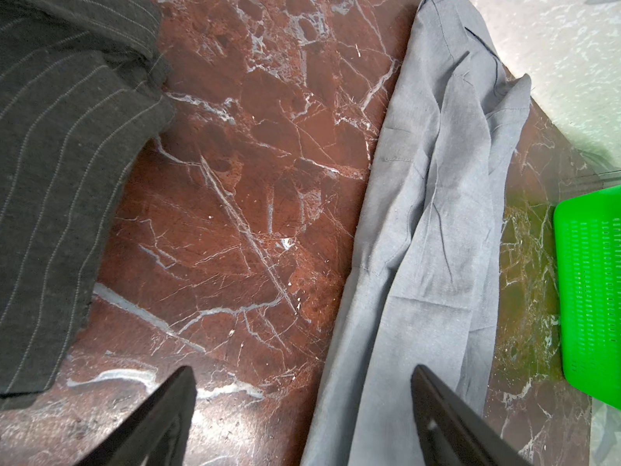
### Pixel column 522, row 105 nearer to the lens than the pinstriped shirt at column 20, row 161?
no

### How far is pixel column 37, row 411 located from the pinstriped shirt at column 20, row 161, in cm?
13.5

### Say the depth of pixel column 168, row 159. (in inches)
7.1

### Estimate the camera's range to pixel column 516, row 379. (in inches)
15.8

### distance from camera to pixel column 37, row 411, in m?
0.144

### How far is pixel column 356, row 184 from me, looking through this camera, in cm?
26.7

